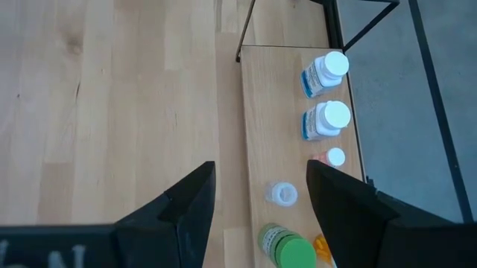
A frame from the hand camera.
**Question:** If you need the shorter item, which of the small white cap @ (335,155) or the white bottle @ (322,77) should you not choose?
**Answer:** The white bottle.

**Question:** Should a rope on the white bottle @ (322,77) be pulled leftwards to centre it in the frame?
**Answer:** Yes.

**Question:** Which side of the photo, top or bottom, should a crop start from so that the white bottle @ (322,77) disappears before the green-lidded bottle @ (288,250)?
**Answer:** Top.

